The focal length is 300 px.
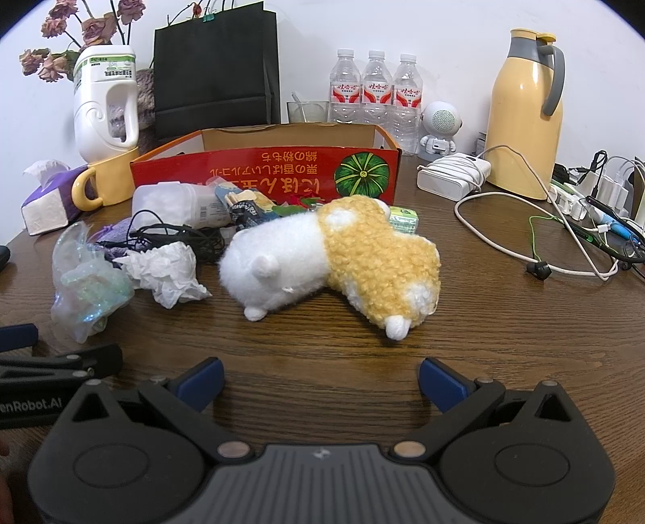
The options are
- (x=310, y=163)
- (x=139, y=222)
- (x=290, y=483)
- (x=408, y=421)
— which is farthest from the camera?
(x=310, y=163)

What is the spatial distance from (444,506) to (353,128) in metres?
0.535

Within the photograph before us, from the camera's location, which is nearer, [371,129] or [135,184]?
[135,184]

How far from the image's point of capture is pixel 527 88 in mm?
300

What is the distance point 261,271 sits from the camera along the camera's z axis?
0.593ft

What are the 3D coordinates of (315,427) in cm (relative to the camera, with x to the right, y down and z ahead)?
(-0.4, 7.1, 14.4)

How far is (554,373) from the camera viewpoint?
157mm

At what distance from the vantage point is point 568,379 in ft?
0.498

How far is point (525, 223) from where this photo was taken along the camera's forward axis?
1.086ft

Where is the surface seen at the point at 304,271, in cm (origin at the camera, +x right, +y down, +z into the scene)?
(-1.2, -1.3, 19.2)

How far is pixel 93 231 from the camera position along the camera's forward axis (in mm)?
316

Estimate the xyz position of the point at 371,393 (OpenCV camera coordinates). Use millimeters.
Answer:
(27, 58, 160)

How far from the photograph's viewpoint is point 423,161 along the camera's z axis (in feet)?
1.787

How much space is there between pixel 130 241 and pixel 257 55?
423 mm

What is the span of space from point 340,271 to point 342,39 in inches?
22.41

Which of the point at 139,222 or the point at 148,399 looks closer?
the point at 148,399

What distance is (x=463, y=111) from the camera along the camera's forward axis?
0.516 metres

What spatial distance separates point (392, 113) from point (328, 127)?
0.151 m

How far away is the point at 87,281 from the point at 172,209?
0.101m

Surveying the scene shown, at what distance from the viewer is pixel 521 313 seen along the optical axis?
7.92 inches

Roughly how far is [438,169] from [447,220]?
0.104 metres

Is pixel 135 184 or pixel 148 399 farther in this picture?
pixel 135 184

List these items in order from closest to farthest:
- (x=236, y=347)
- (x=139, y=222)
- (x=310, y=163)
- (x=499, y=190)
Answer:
(x=236, y=347) → (x=139, y=222) → (x=310, y=163) → (x=499, y=190)
